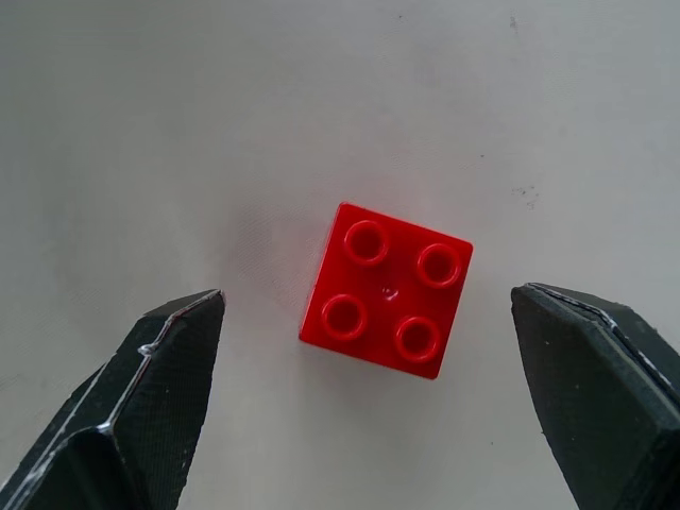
The camera is separated from the red cube by 4 in.
